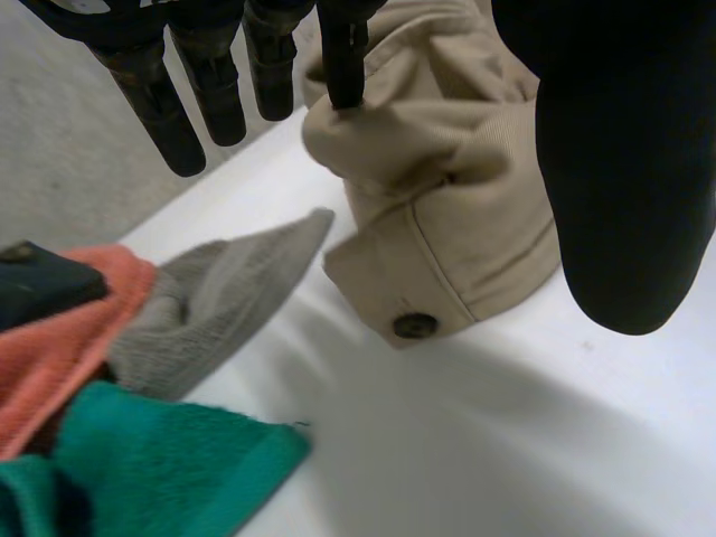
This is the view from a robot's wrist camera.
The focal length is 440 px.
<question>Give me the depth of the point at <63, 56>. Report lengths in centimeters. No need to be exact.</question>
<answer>52 centimeters</answer>
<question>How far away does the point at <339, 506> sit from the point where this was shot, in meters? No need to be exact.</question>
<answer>0.15 meters</answer>
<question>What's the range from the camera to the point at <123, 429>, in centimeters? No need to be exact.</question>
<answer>20 centimeters</answer>
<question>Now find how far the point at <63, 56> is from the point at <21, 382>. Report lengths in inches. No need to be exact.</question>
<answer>19 inches</answer>
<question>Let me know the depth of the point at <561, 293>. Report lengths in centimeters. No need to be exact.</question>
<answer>18 centimeters</answer>
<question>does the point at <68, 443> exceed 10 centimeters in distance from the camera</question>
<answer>Yep</answer>
